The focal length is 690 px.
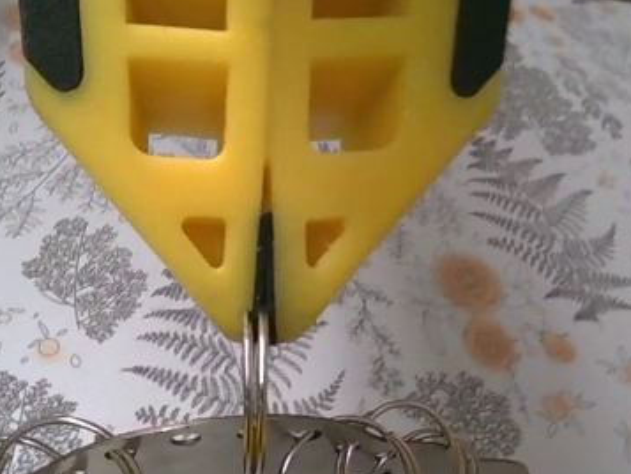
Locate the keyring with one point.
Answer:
[251, 393]

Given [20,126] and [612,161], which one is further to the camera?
[612,161]

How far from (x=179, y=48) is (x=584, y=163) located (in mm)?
470

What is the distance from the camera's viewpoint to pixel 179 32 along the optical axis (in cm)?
7.0

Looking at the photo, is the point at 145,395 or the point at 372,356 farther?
the point at 372,356

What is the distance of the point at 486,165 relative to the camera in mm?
467

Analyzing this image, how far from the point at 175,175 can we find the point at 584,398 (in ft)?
1.08

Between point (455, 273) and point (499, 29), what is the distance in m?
0.32

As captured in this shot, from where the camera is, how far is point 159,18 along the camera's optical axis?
77mm

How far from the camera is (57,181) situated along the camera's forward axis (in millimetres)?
361

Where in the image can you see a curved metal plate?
(211, 464)

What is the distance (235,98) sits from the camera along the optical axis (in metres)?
0.07

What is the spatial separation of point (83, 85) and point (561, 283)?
14.84 inches

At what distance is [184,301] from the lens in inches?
12.97

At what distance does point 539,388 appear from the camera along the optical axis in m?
0.35

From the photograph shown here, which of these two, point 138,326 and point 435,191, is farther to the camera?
point 435,191

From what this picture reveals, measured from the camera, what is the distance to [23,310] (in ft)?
0.99

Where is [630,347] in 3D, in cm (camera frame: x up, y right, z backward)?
(-6.0, 17.0, -38.7)

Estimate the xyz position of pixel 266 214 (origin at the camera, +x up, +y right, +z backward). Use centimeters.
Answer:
(0.2, -0.6, -7.7)
